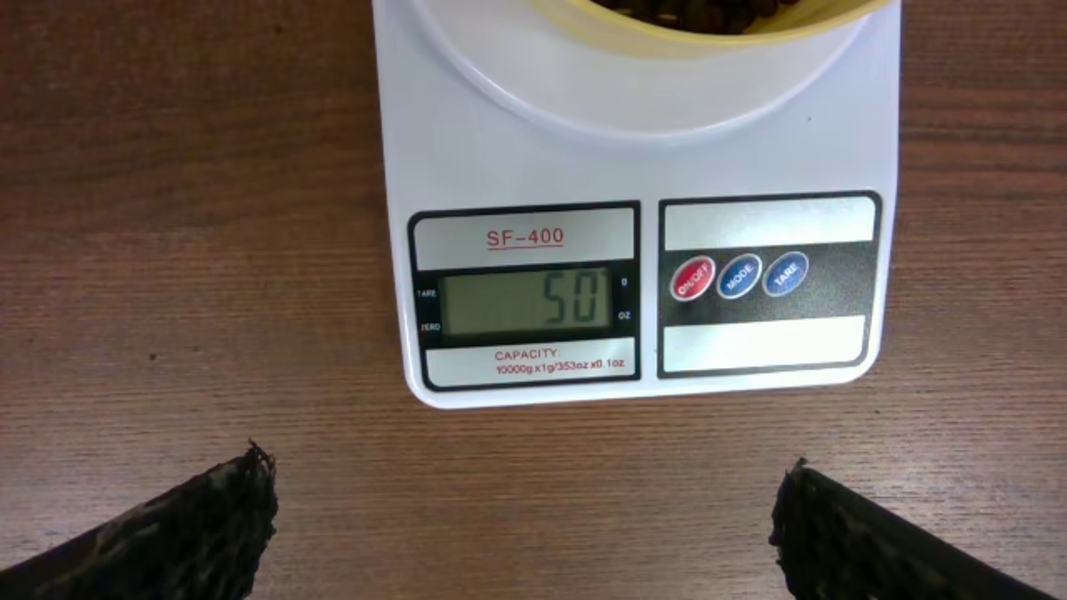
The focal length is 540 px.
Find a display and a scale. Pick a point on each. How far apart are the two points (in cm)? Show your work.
Display: pixel (520, 304), depth ≈ 16.5 cm
Scale: pixel (502, 159), depth ≈ 15.6 cm
Offset in the image plane ≈ 4.2 cm
Depth offset = 16.5 − 15.6 = 0.9 cm
Distance = √(offset in the image plane² + depth offset²) = √(4.2² + 0.9²) = 4.3 cm
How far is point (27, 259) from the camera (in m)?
0.18
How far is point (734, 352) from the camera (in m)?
0.17
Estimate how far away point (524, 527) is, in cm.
19.2
